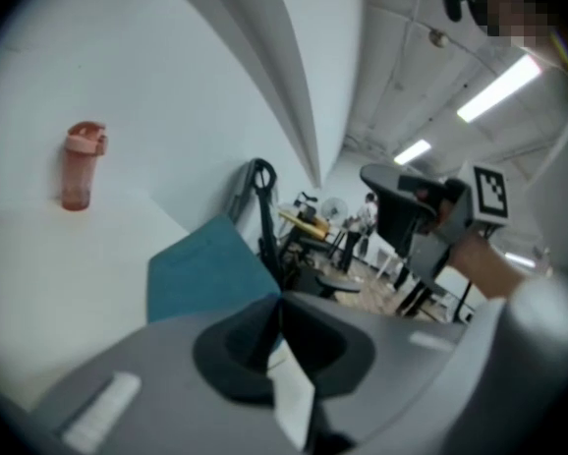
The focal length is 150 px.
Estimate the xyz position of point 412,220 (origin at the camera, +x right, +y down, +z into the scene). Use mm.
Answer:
(151, -6, 144)

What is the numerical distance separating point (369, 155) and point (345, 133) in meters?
1.27

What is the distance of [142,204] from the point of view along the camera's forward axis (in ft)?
1.02

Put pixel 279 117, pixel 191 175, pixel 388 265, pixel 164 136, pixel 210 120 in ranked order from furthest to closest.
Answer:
pixel 388 265 → pixel 279 117 → pixel 191 175 → pixel 210 120 → pixel 164 136

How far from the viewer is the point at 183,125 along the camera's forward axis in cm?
33.7

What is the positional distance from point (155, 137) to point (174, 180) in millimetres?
162

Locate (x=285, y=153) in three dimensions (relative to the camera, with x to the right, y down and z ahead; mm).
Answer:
(15, -596, 1113)

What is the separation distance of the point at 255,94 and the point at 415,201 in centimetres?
71.5

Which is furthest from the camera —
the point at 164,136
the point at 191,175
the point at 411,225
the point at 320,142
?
the point at 320,142

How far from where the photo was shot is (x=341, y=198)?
4.19 m

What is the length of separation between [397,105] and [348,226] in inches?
101.19

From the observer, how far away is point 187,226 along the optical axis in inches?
23.05

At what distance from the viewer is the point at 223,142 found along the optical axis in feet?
1.73

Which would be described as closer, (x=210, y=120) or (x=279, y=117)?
(x=210, y=120)

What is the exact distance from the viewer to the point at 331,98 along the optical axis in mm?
922

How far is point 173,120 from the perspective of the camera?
0.30 meters

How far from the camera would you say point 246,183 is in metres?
0.70

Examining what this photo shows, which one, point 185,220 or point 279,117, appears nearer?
point 185,220

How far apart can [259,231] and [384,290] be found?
320.0 centimetres

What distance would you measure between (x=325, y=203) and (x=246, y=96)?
3.90m

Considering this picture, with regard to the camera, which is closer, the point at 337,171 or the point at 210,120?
the point at 210,120

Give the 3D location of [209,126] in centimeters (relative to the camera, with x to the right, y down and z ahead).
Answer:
(-26.1, -35.8, 42.2)

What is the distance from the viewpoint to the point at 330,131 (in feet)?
4.75
